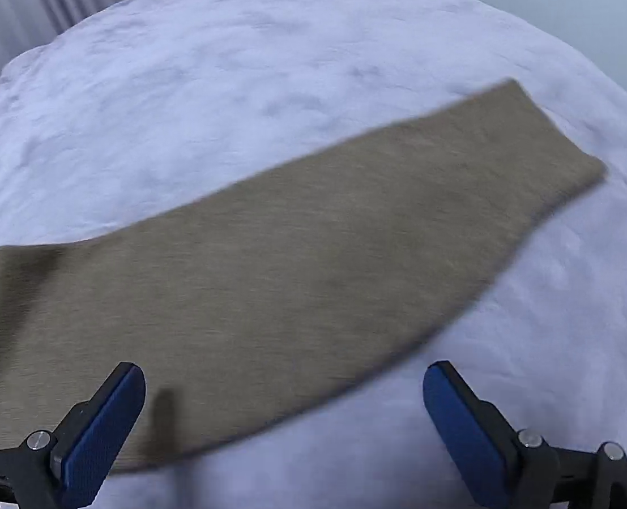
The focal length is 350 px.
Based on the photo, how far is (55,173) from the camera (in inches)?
9.45

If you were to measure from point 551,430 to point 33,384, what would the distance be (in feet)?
0.747

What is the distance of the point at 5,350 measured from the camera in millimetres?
130

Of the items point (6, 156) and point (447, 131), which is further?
point (6, 156)

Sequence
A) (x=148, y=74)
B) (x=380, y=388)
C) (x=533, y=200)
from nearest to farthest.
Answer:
1. (x=380, y=388)
2. (x=533, y=200)
3. (x=148, y=74)

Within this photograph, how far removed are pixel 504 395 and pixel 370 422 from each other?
4.8cm

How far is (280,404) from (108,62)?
1.736 feet

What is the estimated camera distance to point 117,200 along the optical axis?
0.202 metres

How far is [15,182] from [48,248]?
0.660 feet

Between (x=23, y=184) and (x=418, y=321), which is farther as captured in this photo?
(x=23, y=184)

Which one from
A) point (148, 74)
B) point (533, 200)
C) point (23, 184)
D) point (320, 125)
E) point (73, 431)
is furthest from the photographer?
point (148, 74)

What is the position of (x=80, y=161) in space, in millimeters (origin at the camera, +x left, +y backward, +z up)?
(194, -239, 81)

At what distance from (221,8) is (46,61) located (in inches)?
23.37

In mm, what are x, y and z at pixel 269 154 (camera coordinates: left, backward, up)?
(25, -195, 58)

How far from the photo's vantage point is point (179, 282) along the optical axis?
0.472ft

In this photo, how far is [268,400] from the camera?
0.370 ft

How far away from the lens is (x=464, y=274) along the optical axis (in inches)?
4.93

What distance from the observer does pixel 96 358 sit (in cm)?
12.9

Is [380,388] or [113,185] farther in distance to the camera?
[113,185]

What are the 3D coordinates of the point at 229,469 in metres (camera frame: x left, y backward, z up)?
(0.028, -0.103, -0.076)

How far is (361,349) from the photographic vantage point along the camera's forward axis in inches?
4.64

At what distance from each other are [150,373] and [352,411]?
0.080m

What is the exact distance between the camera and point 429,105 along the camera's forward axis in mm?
186
